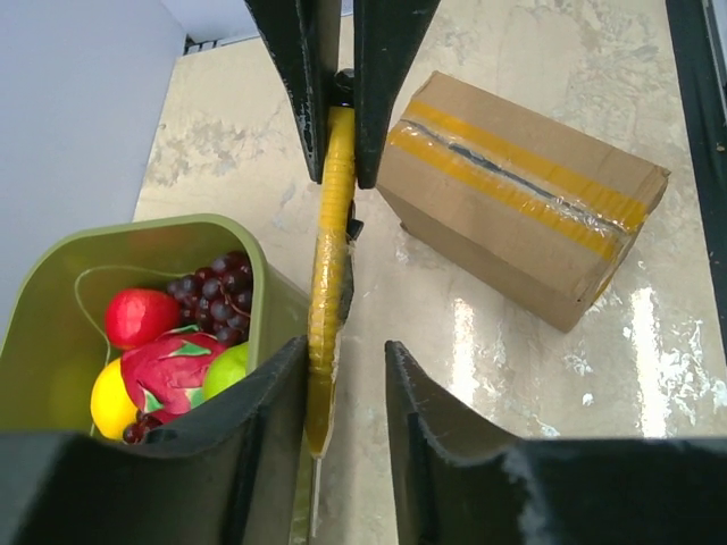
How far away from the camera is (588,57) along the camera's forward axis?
1.633 ft

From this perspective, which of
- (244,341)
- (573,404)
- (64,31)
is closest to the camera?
(573,404)

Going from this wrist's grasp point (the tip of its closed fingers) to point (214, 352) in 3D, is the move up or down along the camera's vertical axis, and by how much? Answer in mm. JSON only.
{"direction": "down", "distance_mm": 49}

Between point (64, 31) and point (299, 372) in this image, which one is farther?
point (64, 31)

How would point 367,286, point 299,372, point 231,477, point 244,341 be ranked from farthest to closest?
point 367,286
point 244,341
point 299,372
point 231,477

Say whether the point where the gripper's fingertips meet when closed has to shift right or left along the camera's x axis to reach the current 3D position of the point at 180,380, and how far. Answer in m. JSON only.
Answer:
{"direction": "left", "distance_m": 0.166}

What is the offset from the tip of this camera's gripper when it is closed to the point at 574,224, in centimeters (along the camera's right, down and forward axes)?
(14.6, -6.0, 15.1)

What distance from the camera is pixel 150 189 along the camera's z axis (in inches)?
25.86

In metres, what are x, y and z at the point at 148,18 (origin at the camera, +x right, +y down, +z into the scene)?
(-0.351, -0.406, 0.690)

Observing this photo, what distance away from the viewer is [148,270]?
48.9 cm

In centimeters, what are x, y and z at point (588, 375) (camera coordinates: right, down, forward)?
(19.6, 8.9, 39.5)

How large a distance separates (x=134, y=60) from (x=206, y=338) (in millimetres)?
491

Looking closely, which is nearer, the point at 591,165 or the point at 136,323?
the point at 591,165

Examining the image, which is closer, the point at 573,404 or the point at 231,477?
the point at 231,477

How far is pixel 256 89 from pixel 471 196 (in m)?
0.461

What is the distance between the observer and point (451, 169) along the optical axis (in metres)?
0.342

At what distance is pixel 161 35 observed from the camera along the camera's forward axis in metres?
0.717

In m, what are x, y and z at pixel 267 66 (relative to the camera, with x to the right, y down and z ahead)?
(-0.155, -0.315, 0.661)

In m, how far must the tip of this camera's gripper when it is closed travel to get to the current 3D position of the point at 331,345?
0.017

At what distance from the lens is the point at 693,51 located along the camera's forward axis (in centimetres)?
46.2

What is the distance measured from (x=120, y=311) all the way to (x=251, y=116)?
1.092 ft

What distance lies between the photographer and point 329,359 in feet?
0.433

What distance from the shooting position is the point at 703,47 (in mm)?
460

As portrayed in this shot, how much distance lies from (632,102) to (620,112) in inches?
0.64

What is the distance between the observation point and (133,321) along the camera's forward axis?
0.460 m

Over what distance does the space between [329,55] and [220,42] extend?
74.7cm

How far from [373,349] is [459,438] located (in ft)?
1.309
